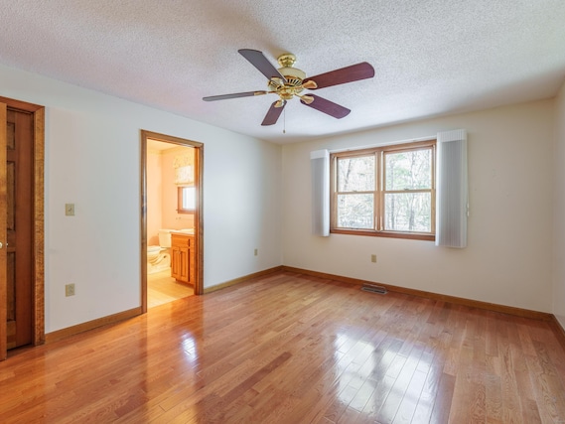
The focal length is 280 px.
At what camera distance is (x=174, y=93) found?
9.18 feet

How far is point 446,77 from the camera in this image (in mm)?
2571

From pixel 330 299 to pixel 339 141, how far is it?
2.50 metres

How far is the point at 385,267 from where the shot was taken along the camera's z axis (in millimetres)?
4174

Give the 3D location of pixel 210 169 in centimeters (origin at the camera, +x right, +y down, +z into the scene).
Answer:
(-106, -62, 394)

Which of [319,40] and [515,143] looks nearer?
[319,40]

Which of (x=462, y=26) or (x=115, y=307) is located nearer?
(x=462, y=26)

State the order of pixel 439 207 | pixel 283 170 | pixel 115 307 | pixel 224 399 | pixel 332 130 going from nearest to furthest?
pixel 224 399
pixel 115 307
pixel 439 207
pixel 332 130
pixel 283 170

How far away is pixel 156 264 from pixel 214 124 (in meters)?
3.04

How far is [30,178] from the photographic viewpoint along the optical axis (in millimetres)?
2351

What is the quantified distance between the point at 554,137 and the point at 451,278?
6.22 feet

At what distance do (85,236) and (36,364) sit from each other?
1.13 metres

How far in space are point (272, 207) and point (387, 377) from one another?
11.5ft

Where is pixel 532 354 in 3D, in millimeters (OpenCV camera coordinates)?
(2070, 1187, 2392)

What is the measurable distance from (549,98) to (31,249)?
17.7ft

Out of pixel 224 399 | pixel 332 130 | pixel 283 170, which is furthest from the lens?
pixel 283 170

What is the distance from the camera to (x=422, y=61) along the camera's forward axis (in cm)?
227

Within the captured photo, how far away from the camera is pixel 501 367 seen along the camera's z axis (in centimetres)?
220

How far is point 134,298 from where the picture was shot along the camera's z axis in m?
3.07

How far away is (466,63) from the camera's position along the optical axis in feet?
7.58

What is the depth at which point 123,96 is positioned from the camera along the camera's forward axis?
9.47 feet

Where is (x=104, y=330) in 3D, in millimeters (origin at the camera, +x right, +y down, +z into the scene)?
(-1793, 1188, 2694)

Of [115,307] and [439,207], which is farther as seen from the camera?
[439,207]
